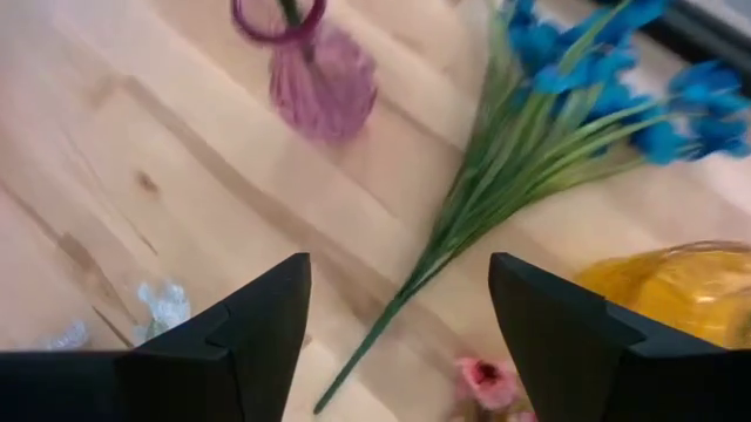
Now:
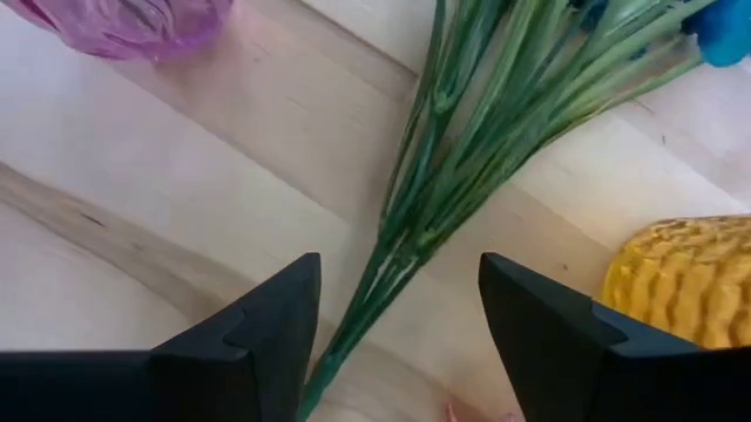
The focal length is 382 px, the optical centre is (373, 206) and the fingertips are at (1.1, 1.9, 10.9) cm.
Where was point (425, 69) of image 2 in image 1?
[469, 152]
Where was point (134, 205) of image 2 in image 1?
[308, 213]
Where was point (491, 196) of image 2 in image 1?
[496, 226]
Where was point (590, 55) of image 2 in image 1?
[561, 152]
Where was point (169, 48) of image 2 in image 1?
[335, 135]
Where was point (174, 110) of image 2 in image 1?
[334, 166]
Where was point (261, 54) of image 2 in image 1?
[381, 140]
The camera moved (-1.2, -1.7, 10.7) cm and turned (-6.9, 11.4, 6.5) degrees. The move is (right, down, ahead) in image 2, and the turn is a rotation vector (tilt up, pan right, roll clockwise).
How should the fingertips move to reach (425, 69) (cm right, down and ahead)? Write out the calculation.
In image 1: (469, 152)
Lens distortion: small
With the camera's turn undone = (469, 152) rotated by (6.9, -11.4, -6.5) degrees = (383, 100)
Parallax in x = 383 - 425 = -42 px
Pixels from centre = 383 - 373 = 10 px
Depth = (focal length · move right - pixels from centre · move ahead) / parallax = (382 · (-1.2) - 10 · 10.7) / (-42) = (-458.4 - 107) / (-42) = -565.4 / (-42) = 13.5 cm
Right of the camera = (x - centre x) · depth / focal length = (425 - 373) · 13.5 / 382 = 1.8 cm
Down from the camera = (y - centre y) · depth / focal length = (69 - 206) · 13.5 / 382 = -4.8 cm
Offset = (right, down, depth) - fingertips = (1.8, -4.8, 13.5) - (1.1, 1.9, 10.9) = (0.7, -6.7, 2.6) cm
Between the fingers? no
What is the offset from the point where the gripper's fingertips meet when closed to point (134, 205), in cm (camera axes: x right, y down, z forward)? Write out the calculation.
In image 1: (308, 213)
Lens distortion: small
With the camera's turn undone = (308, 213) rotated by (6.9, -11.4, -6.5) degrees = (224, 178)
Parallax in x = 224 - 134 = 90 px
Pixels from centre = 224 - 373 = -149 px
Depth = (focal length · move right - pixels from centre · move ahead) / parallax = (382 · (-1.2) - (-149) · 10.7) / 90 = (-458.4 - (-1594.3)) / 90 = 1135.9 / 90 = 12.6 cm
Right of the camera = (x - centre x) · depth / focal length = (134 - 373) · 12.6 / 382 = -7.9 cm
Down from the camera = (y - centre y) · depth / focal length = (205 - 206) · 12.6 / 382 = 0.0 cm
Offset = (right, down, depth) - fingertips = (-7.9, 0.0, 12.6) - (1.1, 1.9, 10.9) = (-9.0, -1.9, 1.7) cm
Between the fingers? no
